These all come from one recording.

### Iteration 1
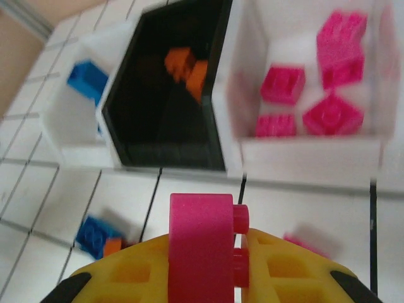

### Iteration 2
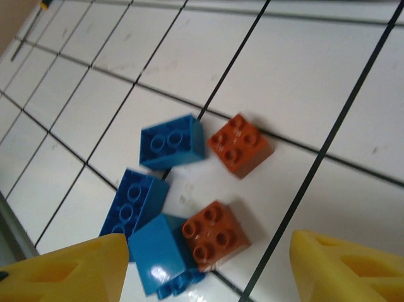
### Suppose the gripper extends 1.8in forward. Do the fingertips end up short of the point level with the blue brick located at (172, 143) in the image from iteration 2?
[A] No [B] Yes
[B] Yes

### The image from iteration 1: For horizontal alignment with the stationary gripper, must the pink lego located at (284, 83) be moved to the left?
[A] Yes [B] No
[A] Yes

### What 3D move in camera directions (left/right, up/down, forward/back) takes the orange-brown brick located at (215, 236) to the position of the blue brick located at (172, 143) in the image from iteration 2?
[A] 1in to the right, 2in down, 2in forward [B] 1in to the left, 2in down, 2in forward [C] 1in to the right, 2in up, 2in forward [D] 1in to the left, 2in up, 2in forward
[D] 1in to the left, 2in up, 2in forward

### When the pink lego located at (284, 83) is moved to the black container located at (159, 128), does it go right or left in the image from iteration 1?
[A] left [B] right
[A] left

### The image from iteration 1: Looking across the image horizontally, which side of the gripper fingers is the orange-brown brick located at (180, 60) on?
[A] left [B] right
[A] left

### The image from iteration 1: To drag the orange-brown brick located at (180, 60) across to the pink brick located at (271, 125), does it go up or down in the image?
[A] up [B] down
[B] down

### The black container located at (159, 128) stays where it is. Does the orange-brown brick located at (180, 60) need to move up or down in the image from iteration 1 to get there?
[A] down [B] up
[A] down

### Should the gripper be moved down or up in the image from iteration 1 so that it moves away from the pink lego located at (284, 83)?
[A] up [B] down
[B] down

